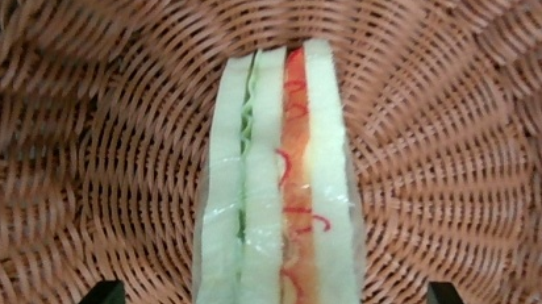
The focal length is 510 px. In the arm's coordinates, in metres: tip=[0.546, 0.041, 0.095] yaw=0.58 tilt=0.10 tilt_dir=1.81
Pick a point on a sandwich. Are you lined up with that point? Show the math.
Sandwich: pixel (282, 224)
Where the gripper would land: (280, 288)
Offset right in the image ≈ 0.001 m
Offset up in the image ≈ 0.021 m
Image right, in the arm's axes = (cos(yaw), sin(yaw)) = (cos(0.58), sin(0.58)) = (0.836, 0.548)
Image up, in the arm's axes = (-sin(yaw), cos(yaw)) = (-0.548, 0.836)
Move = offset right × image right + offset up × image up = 0.001 × (0.836, 0.548) + 0.021 × (-0.548, 0.836) = (-0.011, 0.018) m
New position = tip + move = (0.546, 0.041) + (-0.011, 0.018) = (0.535, 0.059) m
Distance to move = √((-0.011)² + 0.018²) = 0.021 m
Lined up (within 0.02 m)? 0.021 ≥ 0.02, so no
